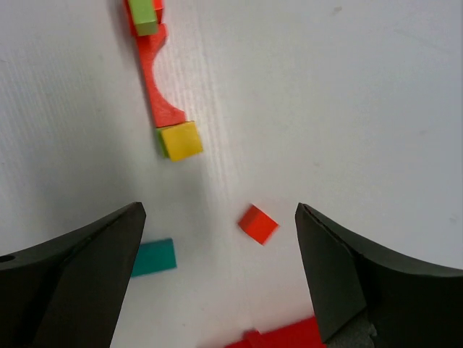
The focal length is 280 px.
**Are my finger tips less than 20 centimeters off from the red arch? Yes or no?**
Yes

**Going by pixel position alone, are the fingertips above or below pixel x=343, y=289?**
The fingertips appear above pixel x=343, y=289 in the picture.

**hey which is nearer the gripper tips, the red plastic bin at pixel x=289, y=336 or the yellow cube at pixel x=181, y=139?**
The yellow cube, it's closer.

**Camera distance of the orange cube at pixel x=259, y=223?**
Maybe 26.3 centimeters.

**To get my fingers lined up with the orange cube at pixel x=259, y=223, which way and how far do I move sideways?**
It's 3.1 centimeters right.

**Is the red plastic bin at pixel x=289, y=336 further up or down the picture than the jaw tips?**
The red plastic bin at pixel x=289, y=336 is further down in the picture.

